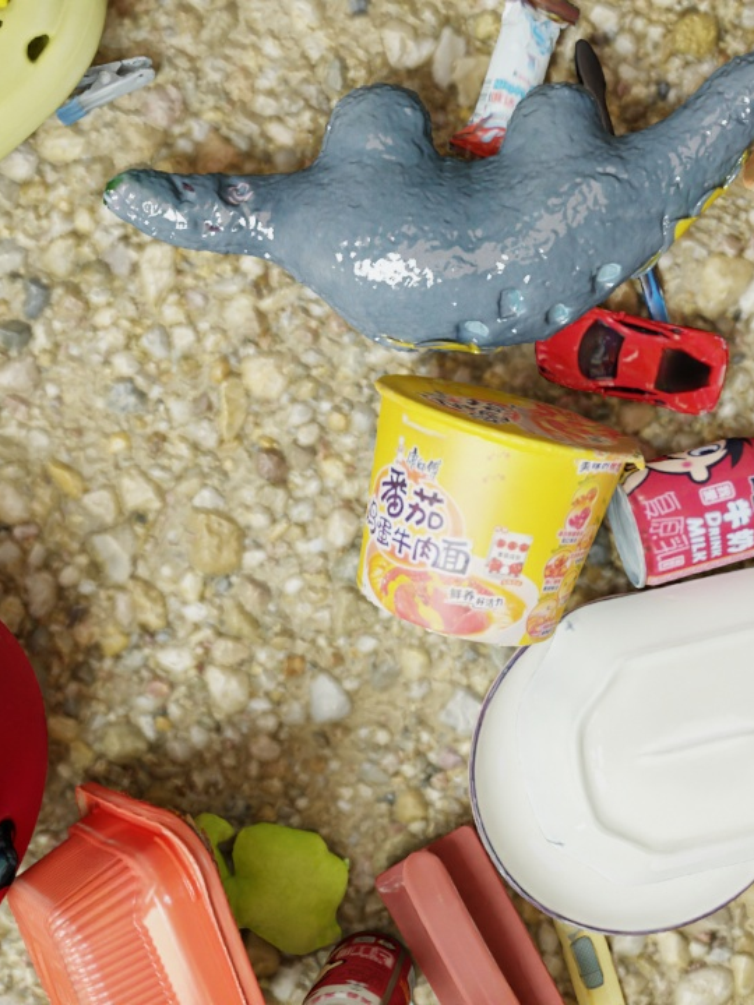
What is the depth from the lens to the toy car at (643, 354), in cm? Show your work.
Edges: (537, 342), (724, 381)
Physical span parallel to the image plane: about 10.5 cm
Span in pixels = sqrt((724 - 537)^2 + (381 - 342)^2) = 191 px
Focal length: about 1280 px
Distance from the camera = focal length * physical span / span in pixels = 1280 * 10.5 / 191 = 70.4 cm
